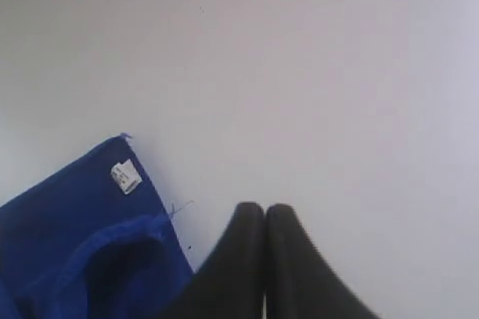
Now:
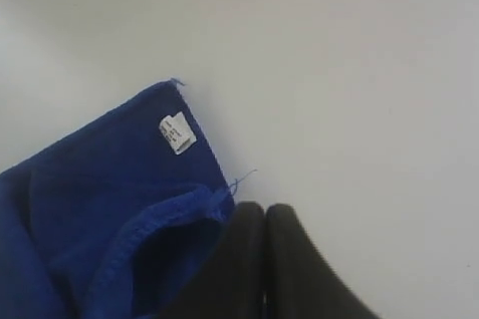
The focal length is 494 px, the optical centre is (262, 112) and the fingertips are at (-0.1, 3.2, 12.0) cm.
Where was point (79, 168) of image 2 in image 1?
[41, 211]
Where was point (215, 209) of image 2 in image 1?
[156, 230]
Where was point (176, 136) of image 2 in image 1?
[125, 179]
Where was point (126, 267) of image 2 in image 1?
[82, 277]
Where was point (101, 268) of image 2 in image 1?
[60, 275]
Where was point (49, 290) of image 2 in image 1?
[14, 311]
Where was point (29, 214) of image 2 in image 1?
out of view
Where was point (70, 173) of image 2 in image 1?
[33, 216]
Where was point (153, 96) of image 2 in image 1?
[104, 149]
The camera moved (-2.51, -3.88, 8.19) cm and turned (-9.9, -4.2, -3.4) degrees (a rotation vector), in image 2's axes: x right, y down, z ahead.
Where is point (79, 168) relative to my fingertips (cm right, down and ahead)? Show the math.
Same point in image 1: (41, 211)
Lens distortion: small
Without the rotation = (41, 211) rotated by (9.9, 4.2, 3.4) degrees = (84, 111)
Disparity in y = 111 - 168 = -57 px
Pixels from centre = 111 - 112 = -1 px
Depth = (focal length * move down - pixels from centre * move ahead) / disparity = (494 * (-3.88) - (-1) * 8.19) / (-57) = (-1916.72 - (-8.19)) / (-57) = -1908.53 / (-57) = 33.5 cm
Right of the camera = (x - centre x) * depth / focal length = (79 - 262) * 33.5 / 494 = -12.4 cm
Down from the camera = (y - centre y) * depth / focal length = (168 - 112) * 33.5 / 494 = 3.8 cm
From the fingertips = (right, down, depth) - fingertips = (-12.4, 3.8, 33.5) - (-0.1, 3.2, 12.0) = (-12.3, 0.6, 21.5) cm
Between the fingers? no
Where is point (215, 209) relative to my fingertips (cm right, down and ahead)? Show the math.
Same point in image 1: (156, 230)
Lens distortion: small
Without the rotation = (156, 230) rotated by (9.9, 4.2, 3.4) degrees = (191, 136)
Disparity in y = 136 - 209 = -73 px
Pixels from centre = 136 - 112 = 24 px
Depth = (focal length * move down - pixels from centre * move ahead) / disparity = (494 * (-3.88) - 24 * 8.19) / (-73) = (-1916.72 - 196.56) / (-73) = -2113.28 / (-73) = 28.9 cm
Right of the camera = (x - centre x) * depth / focal length = (215 - 262) * 28.9 / 494 = -2.7 cm
Down from the camera = (y - centre y) * depth / focal length = (209 - 112) * 28.9 / 494 = 5.7 cm
From the fingertips = (right, down, depth) - fingertips = (-2.7, 5.7, 28.9) - (-0.1, 3.2, 12.0) = (-2.6, 2.5, 16.9) cm
Between the fingers? no
